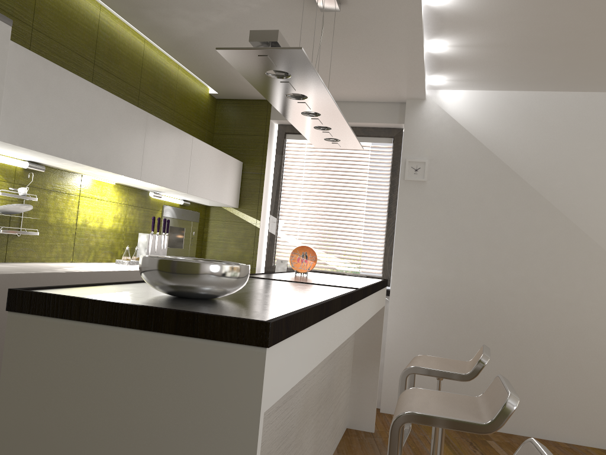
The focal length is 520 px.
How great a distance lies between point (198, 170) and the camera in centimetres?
405

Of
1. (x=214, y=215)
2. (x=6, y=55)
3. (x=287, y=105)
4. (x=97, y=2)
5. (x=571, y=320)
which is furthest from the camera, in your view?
(x=214, y=215)

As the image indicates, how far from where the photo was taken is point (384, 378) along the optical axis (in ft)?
14.5

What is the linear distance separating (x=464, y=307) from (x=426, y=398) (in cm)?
232

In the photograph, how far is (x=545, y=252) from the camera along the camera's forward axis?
4173 mm

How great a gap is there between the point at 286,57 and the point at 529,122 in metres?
3.03

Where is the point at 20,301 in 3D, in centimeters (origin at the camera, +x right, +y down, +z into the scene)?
(-67, 18, 125)

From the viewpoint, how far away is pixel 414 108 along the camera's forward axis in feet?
14.7

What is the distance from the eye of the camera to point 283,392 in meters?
1.26

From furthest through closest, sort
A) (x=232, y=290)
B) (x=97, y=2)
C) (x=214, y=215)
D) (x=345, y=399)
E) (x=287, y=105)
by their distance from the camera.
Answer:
(x=214, y=215) → (x=345, y=399) → (x=97, y=2) → (x=287, y=105) → (x=232, y=290)

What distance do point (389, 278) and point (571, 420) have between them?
1785 millimetres

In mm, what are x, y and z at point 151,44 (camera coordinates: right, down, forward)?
(-1121, -1348, 3876)

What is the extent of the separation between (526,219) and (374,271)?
1.36 m

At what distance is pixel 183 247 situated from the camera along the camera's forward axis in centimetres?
460

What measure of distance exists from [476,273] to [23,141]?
3387 millimetres

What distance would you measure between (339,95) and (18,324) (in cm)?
375

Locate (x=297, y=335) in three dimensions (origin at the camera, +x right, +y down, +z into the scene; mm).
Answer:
(-13, 279, 1355)

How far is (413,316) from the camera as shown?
4.39 m

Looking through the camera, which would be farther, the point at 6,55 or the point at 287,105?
the point at 287,105

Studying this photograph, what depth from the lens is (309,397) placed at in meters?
2.55

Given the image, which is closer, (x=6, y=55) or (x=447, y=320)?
(x=6, y=55)

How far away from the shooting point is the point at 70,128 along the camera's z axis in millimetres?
2626

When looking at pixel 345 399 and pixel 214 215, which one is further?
pixel 214 215
